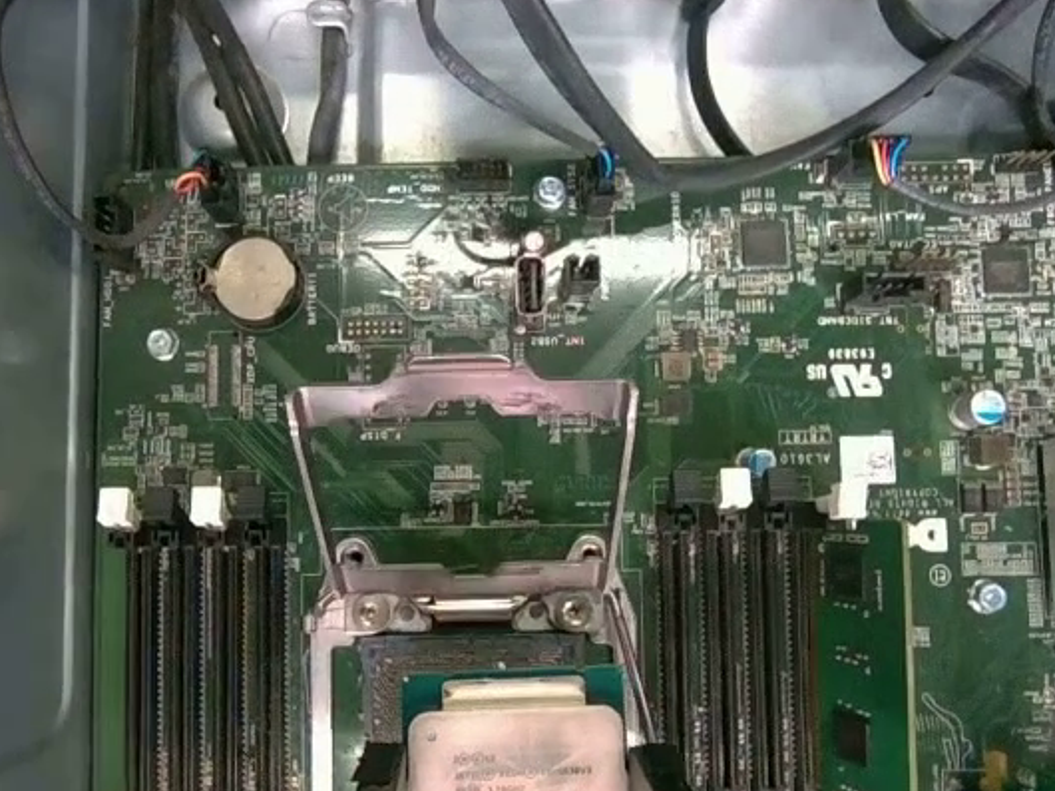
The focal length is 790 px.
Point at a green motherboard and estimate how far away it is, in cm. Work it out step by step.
Position in the image: (848, 628)
Edge pixels: (102, 517), (1044, 517)
Apparent size = 1044 - 102 = 942 px
Real size ~ 21.6 cm
Depth = focal length * real size / apparent size = 790 * 21.6 / 942 = 18.1 cm
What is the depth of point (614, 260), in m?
0.191
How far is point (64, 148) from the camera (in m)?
0.181
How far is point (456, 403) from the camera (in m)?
0.189
